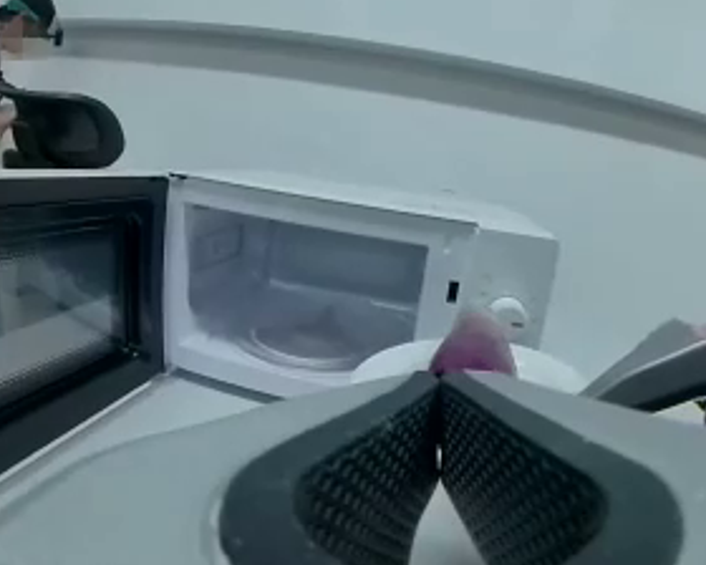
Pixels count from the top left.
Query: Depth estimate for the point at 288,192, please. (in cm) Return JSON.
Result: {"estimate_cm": 39}
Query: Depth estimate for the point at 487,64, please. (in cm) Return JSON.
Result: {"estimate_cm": 114}
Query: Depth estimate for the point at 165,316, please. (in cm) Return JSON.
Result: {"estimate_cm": 47}
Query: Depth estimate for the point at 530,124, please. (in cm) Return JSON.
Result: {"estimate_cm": 127}
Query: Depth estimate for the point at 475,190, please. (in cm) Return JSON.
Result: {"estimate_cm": 138}
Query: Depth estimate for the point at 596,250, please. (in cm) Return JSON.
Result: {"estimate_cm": 136}
